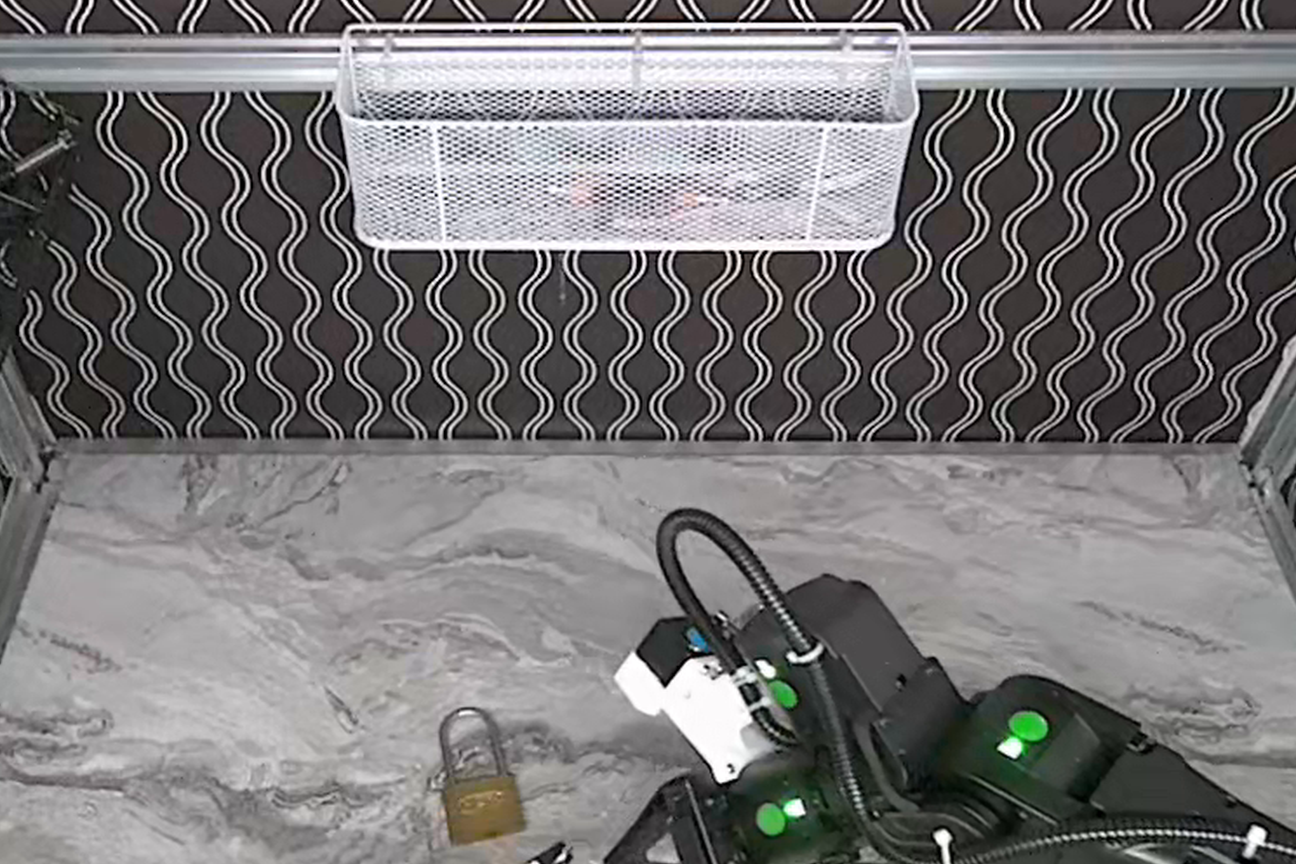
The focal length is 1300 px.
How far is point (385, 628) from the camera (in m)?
1.097
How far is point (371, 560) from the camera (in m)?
1.150
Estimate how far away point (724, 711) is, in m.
0.670
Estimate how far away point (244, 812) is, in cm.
99.0
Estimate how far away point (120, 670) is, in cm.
107.6
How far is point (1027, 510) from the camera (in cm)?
118.9
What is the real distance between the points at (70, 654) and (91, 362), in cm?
29.4
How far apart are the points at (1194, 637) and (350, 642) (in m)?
0.711
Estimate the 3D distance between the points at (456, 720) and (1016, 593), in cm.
49.8
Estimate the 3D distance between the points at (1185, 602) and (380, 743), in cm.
69.7
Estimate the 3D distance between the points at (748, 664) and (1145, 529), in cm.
73.6
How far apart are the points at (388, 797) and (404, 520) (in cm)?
28.9
